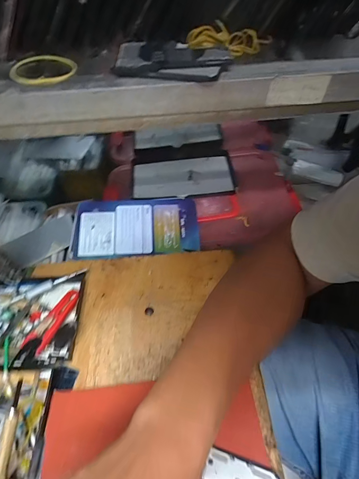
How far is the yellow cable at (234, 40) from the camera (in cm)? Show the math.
Edge pixels: (191, 30), (266, 45)
True size ≈ 6.7 cm
Apparent size = √((266 − 191)² + (45 − 30)²) = 76 px
Focal length ≈ 300 px
Distance from the camera = focal length × true size / apparent size = 300 × 6.7 / 76 = 26.4 cm
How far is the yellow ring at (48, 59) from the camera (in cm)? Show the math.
Edge pixels: (9, 70), (77, 70)
True size ≈ 5.8 cm
Apparent size = 77 − 9 = 68 px
Distance from the camera = focal length × true size / apparent size = 300 × 5.8 / 68 = 25.6 cm
